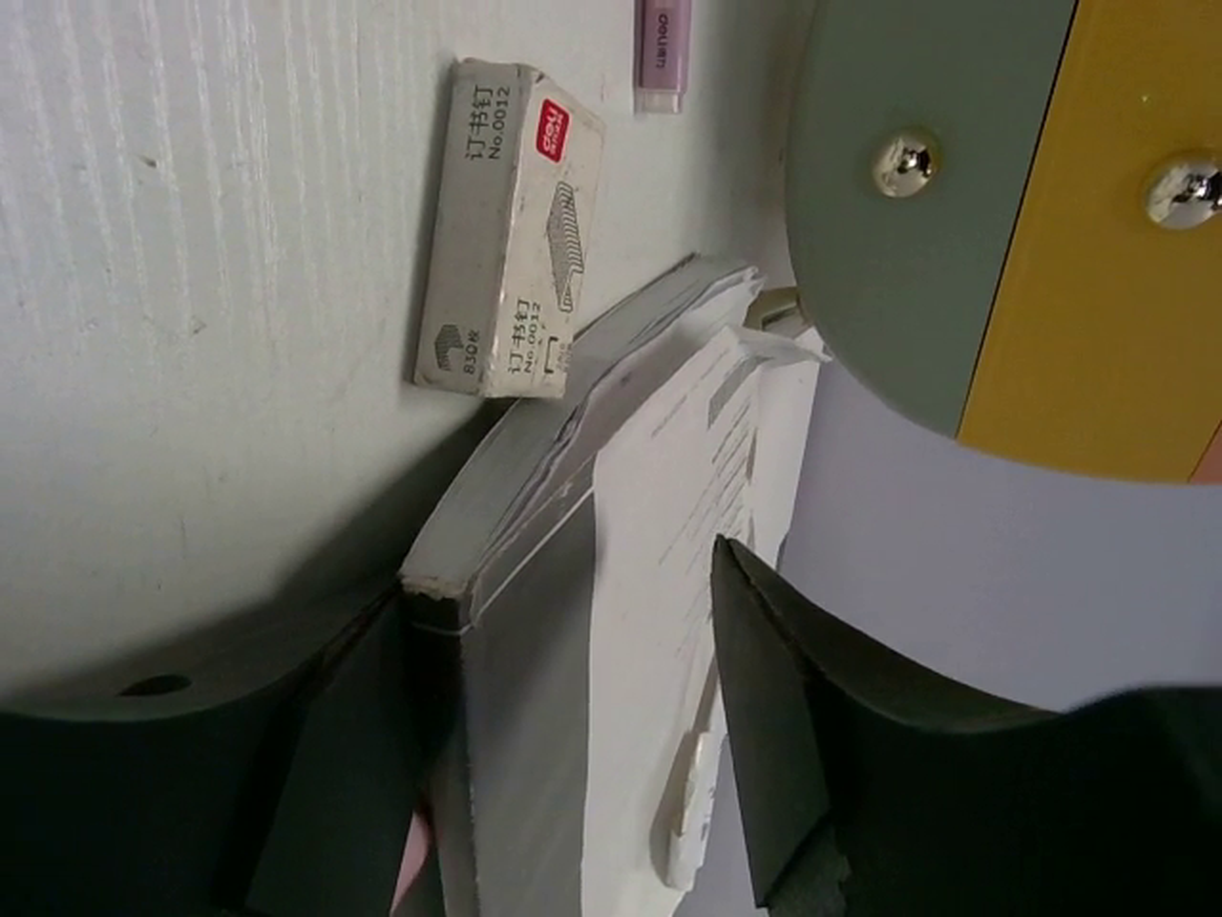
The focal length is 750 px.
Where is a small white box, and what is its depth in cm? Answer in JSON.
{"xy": [524, 148], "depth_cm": 12.0}
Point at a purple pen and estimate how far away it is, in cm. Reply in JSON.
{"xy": [669, 90], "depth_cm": 18.4}
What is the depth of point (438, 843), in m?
0.127
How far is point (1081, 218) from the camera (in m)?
0.232
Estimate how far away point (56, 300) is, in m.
0.074
